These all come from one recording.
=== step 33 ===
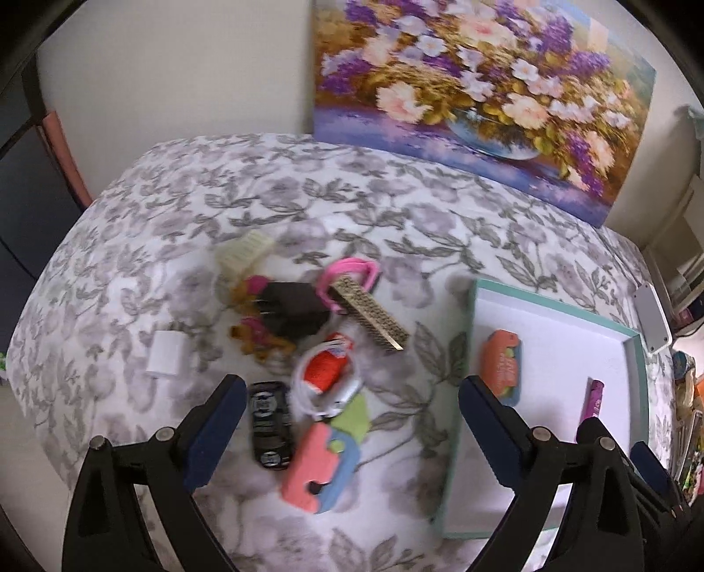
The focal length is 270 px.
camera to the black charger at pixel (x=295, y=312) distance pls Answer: 202 millimeters
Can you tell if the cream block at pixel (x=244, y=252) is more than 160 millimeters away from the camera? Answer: yes
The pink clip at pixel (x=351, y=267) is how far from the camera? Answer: 271 millimeters
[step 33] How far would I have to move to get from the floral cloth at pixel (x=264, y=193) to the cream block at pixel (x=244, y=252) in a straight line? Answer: 159 millimeters
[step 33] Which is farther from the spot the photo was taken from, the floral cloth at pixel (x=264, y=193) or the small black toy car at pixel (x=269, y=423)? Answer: the floral cloth
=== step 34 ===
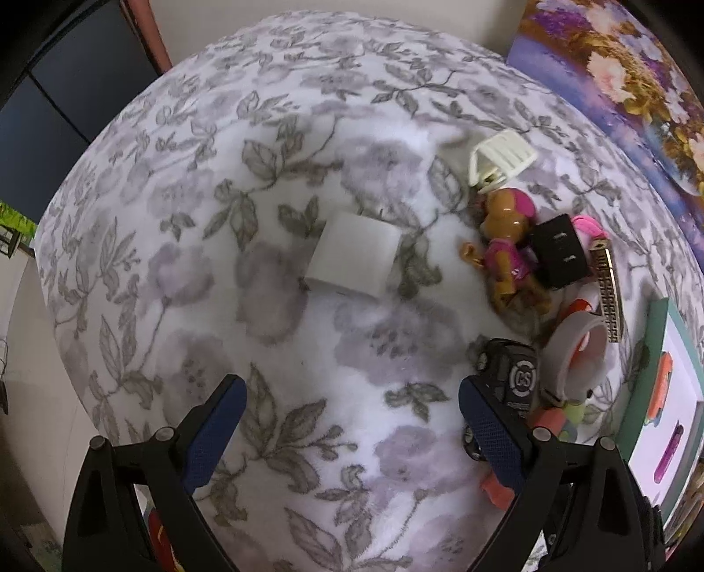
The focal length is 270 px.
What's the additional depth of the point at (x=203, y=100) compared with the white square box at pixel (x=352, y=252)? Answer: 82 millimeters
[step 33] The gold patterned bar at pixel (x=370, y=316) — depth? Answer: 224 millimeters
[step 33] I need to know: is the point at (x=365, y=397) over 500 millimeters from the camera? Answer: no
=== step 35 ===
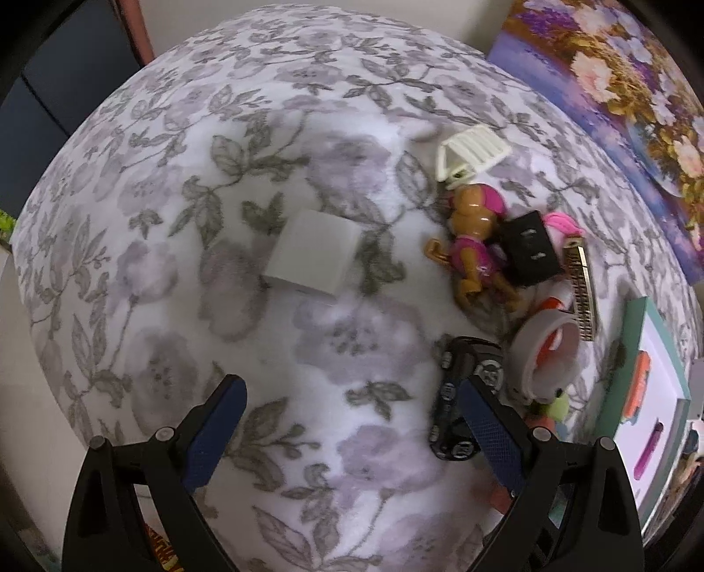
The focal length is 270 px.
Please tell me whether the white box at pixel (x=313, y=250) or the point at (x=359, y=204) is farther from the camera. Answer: the point at (x=359, y=204)
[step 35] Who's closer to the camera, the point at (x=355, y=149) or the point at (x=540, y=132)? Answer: the point at (x=355, y=149)
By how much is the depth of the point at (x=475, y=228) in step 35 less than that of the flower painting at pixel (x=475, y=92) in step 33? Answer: 145 millimeters
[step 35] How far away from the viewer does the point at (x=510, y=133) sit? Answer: 199 millimeters
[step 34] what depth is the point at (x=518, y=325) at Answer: 149 millimeters
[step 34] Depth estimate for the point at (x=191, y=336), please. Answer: 153 millimeters
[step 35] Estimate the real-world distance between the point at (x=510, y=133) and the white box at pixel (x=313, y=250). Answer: 241 millimeters
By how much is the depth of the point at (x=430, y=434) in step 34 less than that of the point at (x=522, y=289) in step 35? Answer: 26 millimeters
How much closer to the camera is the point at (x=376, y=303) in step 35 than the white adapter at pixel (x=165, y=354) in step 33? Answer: 45 millimeters
